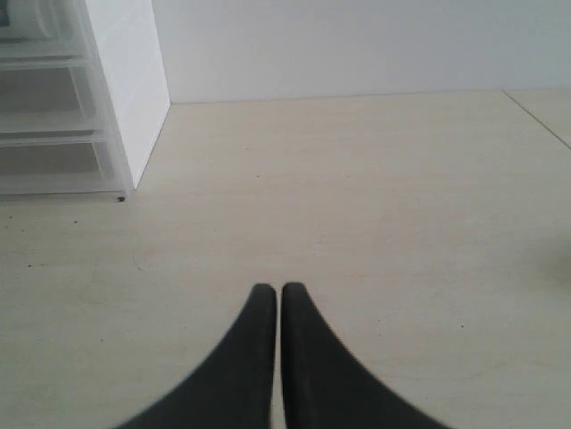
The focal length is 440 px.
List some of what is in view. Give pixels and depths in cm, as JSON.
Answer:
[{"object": "table", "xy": [401, 197], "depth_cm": 45.6}]

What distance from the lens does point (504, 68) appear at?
0.654 meters

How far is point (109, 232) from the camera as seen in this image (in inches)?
16.68

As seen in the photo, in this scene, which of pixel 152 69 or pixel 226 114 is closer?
pixel 152 69

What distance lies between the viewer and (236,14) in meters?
0.599

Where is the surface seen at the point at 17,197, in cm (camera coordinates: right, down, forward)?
(-28.6, 0.2, 47.7)

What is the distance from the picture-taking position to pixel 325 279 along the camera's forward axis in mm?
365

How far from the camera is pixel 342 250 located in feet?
1.288

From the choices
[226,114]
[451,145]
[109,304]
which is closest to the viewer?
[109,304]

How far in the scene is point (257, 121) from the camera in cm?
61.5

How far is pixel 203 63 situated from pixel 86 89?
25.5cm

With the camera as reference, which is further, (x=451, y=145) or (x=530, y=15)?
(x=530, y=15)

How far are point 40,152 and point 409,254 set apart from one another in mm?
374

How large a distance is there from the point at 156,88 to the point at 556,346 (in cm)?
52.0

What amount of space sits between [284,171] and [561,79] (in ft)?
1.539

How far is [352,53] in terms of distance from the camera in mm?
633

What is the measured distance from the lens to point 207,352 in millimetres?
312

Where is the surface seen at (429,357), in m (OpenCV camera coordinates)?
(0.099, 0.111, 0.303)
